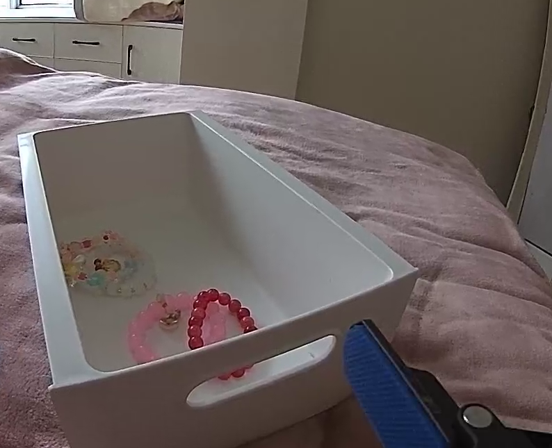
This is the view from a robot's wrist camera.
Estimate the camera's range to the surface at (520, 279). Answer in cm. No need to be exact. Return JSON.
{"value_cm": 38}

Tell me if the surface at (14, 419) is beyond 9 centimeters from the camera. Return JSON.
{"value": true}

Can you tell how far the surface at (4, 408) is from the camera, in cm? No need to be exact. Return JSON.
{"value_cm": 19}

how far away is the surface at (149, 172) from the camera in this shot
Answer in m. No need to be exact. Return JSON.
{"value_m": 0.41}

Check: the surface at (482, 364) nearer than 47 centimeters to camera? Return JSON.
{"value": true}

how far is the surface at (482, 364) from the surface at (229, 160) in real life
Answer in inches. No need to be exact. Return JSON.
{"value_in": 10}

